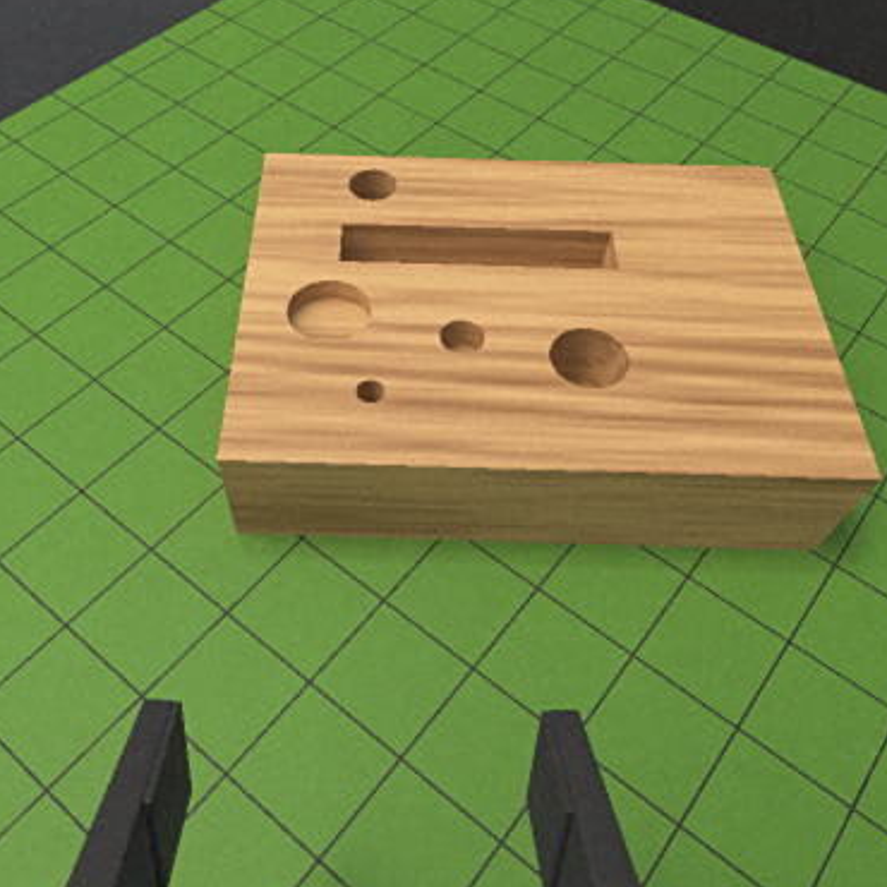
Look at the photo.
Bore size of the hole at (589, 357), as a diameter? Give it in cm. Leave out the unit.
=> 2.6
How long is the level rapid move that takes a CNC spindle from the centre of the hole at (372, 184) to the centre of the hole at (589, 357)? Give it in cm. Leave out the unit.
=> 11.1
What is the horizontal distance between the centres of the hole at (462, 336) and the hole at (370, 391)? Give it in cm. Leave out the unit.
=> 3.8
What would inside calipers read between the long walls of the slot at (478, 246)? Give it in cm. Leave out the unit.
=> 2.0
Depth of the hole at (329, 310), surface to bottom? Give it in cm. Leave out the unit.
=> 0.8
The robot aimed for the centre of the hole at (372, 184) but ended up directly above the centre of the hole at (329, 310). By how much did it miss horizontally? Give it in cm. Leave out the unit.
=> 6.7
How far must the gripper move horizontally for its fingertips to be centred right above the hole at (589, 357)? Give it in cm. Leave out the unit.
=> 15.5
